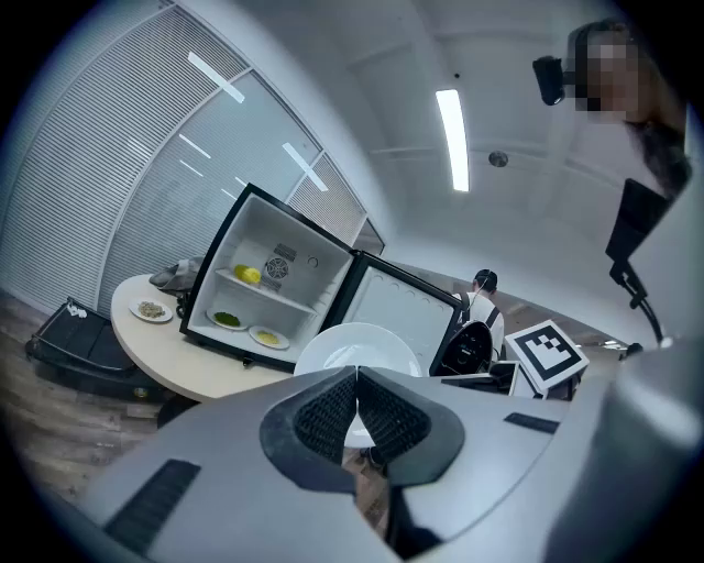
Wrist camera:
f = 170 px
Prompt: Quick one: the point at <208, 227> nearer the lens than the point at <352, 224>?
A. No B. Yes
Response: B

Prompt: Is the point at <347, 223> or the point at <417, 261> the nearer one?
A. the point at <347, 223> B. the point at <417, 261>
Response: A

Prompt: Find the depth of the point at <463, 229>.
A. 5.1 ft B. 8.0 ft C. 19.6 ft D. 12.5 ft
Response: B

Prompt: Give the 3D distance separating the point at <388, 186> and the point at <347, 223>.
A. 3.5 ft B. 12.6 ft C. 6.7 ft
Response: A

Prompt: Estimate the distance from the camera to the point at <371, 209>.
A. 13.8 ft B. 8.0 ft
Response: B

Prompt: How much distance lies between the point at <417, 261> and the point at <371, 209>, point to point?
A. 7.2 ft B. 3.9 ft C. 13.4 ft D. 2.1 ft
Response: B

